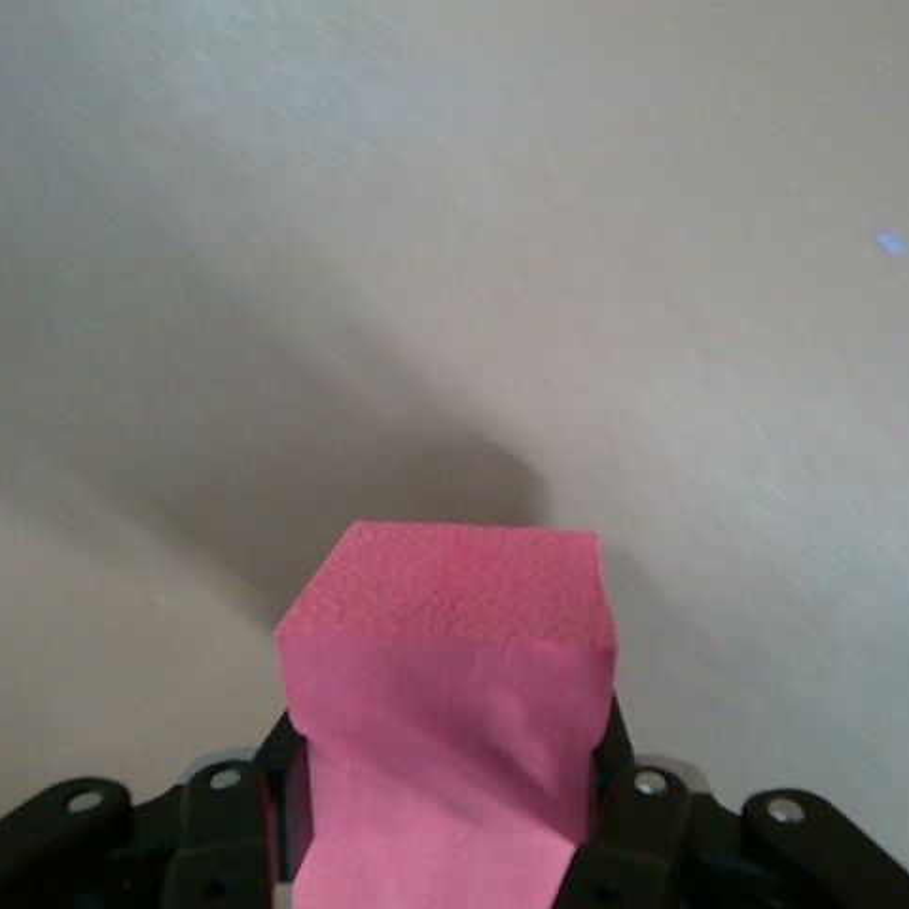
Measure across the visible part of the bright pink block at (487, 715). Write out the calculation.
Actual size ≈ 5.4 cm
Edges: (292, 715), (606, 715)
Size in the image = 606 − 292 = 314 px
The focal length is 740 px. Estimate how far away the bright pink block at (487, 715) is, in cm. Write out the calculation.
Depth = focal length × actual size / size in the image = 740 × 5.4 / 314 = 12.7 cm
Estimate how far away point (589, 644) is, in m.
0.122
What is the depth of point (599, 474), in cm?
20.0
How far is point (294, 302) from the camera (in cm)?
19.0
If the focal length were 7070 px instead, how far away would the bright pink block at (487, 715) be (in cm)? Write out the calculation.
Depth = focal length × actual size / size in the image = 7070 × 5.4 / 314 = 121.6 cm
